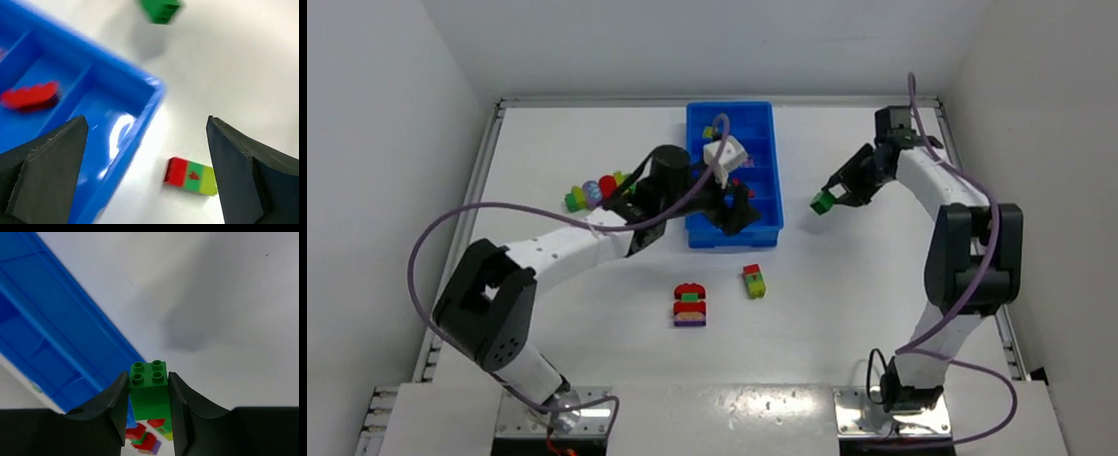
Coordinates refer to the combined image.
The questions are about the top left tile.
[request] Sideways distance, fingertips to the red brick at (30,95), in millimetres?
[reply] Left 140 millimetres
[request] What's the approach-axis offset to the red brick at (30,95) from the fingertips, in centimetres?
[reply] 10.3 centimetres
